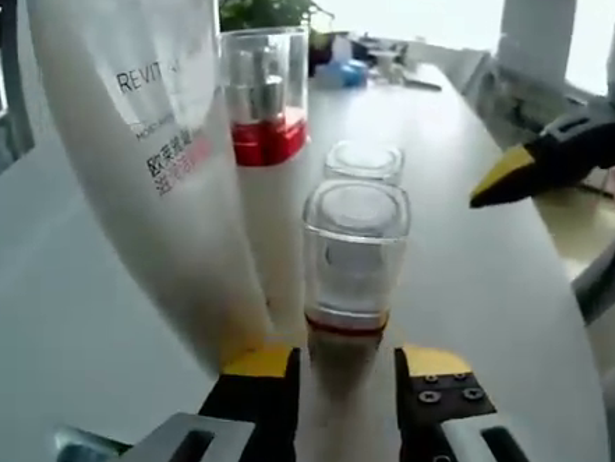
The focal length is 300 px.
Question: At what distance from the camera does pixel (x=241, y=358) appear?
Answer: 9.8 centimetres or so.

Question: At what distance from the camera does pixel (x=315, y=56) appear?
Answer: 81.0 centimetres or so.

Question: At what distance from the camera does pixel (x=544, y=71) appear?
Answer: 137.9 centimetres or so.

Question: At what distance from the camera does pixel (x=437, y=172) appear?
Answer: 34.2 centimetres or so.

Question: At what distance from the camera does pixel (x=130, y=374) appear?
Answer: 15.0 centimetres or so.

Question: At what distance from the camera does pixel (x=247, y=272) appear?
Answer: 9.5 centimetres or so.

